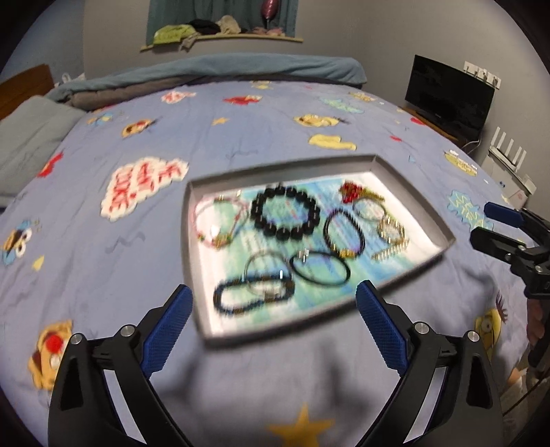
estimated depth of the point at (x=352, y=367) - 13.7 cm
the tray located at (x=198, y=296) depth (from camera) - 16.4 cm
depth of the point at (x=146, y=203) - 25.3 cm
sensor-to-point at (x=227, y=205) distance - 25.7 cm
less depth (the point at (x=239, y=221) vs the point at (x=295, y=125)) - The point at (x=239, y=221)
est. distance the point at (x=143, y=230) to the tray located at (x=198, y=296) - 12.3 cm
nearer of the point at (x=427, y=288) and the point at (x=143, y=230) - The point at (x=427, y=288)
